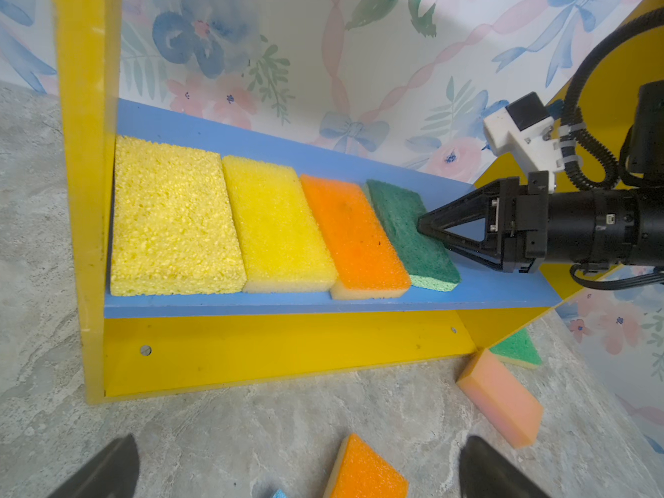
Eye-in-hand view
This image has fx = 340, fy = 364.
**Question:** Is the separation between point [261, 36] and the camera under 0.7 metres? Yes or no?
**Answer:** yes

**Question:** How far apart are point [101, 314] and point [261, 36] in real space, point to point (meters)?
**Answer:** roughly 0.47 metres

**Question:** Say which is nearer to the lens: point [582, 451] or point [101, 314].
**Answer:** point [101, 314]

